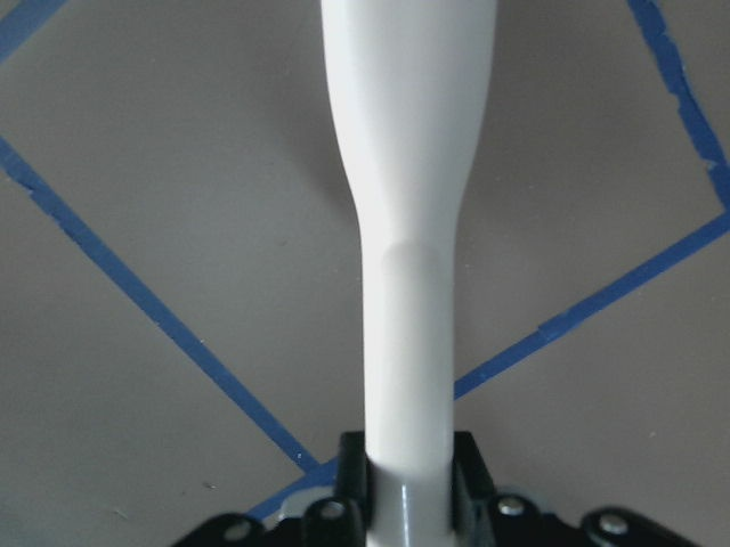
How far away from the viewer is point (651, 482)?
28.9 cm

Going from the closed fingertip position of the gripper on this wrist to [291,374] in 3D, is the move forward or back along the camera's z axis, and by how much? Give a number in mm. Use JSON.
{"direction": "forward", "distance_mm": 96}

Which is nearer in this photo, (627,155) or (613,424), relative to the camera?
(627,155)

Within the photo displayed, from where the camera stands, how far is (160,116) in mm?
207

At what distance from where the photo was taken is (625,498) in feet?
0.960

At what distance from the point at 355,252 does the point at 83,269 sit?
0.119m

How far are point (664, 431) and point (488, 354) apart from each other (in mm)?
109

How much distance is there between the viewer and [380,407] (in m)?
0.130

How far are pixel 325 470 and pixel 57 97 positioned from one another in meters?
0.211

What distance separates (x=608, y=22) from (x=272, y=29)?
0.425ft

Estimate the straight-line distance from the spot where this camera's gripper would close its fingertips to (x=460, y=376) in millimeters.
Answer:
106

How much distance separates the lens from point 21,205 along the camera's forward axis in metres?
0.217

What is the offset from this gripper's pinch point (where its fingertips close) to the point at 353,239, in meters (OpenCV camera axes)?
(-0.019, -0.073, 0.072)

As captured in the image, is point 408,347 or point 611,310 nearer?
point 408,347

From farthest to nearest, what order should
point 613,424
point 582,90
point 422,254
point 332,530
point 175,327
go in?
point 613,424 → point 175,327 → point 582,90 → point 422,254 → point 332,530

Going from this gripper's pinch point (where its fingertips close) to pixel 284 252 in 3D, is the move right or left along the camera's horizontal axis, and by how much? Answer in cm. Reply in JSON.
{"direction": "left", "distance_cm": 4.9}

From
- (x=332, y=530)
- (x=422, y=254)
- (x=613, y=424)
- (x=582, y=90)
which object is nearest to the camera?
(x=332, y=530)

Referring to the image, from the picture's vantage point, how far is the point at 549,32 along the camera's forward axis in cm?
20.4

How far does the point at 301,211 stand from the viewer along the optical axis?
0.740 feet

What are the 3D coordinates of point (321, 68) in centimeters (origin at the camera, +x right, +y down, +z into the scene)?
(-2.0, -7.8, 20.5)

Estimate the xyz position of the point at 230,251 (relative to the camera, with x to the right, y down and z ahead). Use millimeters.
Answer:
(-62, -8, 231)

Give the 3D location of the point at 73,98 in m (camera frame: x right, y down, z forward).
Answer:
(-0.115, -0.066, 0.202)

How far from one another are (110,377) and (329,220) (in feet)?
0.431

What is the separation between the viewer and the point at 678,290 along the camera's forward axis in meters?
0.248

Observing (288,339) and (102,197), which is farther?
(288,339)

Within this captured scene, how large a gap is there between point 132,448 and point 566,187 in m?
0.245

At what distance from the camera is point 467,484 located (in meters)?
0.125
